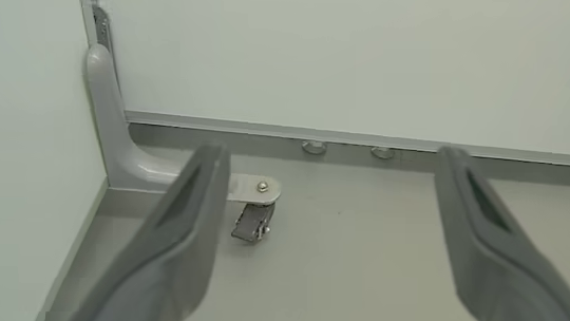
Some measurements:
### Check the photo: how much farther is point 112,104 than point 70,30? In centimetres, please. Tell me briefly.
8.0 centimetres more distance.

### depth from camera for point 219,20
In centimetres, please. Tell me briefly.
62.9 centimetres, roughly.

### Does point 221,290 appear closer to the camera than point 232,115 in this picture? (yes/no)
yes

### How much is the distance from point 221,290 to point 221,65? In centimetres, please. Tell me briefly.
Looks like 28.2 centimetres.

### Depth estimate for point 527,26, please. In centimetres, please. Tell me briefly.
61.1 centimetres, roughly.

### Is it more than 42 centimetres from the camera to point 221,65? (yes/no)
yes

